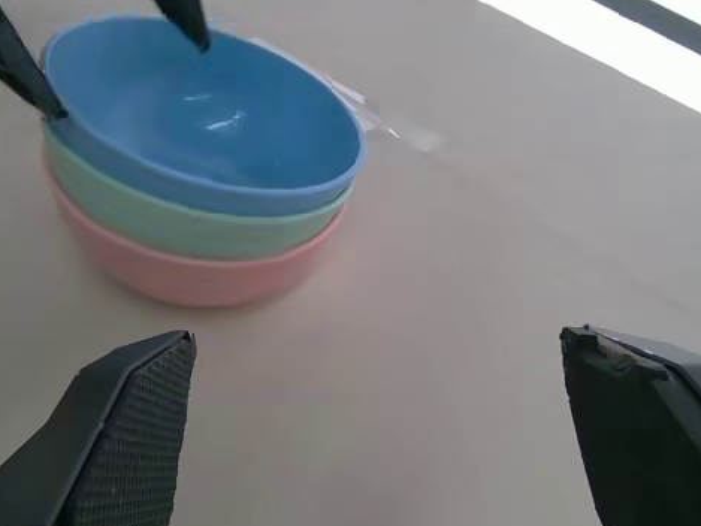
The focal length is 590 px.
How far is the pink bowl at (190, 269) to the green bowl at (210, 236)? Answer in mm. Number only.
20
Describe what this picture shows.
A stack of blue, green and pink bowls sits on a pale surface, with dark gripper fingers reaching in at the edges of the view.
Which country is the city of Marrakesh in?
Marrakesh is in Morocco.
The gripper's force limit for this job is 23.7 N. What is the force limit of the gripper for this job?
23.7 N
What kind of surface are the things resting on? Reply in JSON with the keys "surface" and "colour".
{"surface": "smooth flat surface", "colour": "pale greyish beige"}
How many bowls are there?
There are three bowls.
